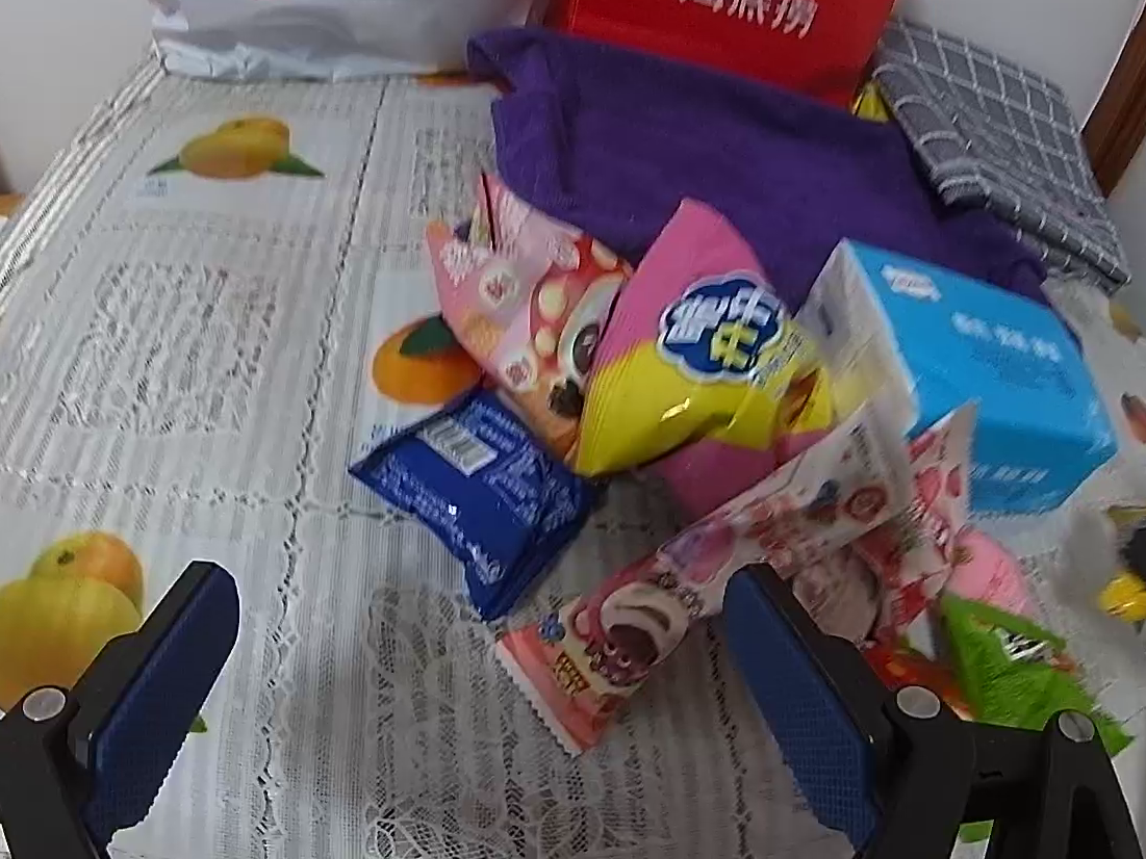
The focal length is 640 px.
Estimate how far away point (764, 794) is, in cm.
14.1
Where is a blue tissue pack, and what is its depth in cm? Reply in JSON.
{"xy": [467, 470], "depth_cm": 18.1}
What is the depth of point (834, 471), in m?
0.142
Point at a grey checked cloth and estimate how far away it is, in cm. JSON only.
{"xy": [993, 132], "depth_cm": 39.1}
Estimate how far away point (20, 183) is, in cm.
53.2
